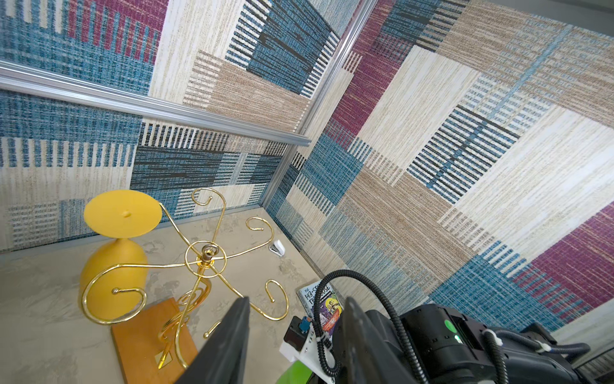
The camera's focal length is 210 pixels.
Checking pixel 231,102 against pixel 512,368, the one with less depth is pixel 512,368.
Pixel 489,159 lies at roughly 57.0 centimetres from the camera.
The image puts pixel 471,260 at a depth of 61.0 centimetres.
